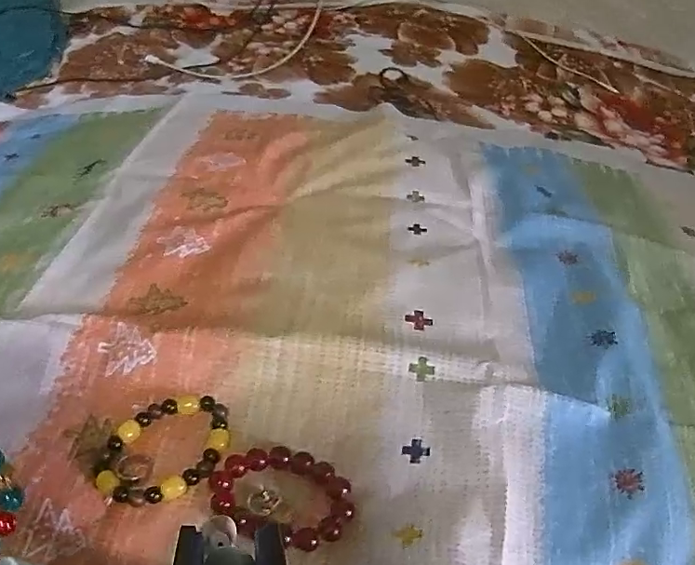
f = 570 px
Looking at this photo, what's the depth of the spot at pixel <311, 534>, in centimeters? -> 26.9
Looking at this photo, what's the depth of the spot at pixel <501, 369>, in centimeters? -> 36.1
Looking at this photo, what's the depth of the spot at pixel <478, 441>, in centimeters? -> 31.9
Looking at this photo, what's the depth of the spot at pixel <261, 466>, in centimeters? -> 30.0
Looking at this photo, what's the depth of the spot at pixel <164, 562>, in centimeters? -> 25.1
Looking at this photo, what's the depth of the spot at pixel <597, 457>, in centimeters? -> 32.1
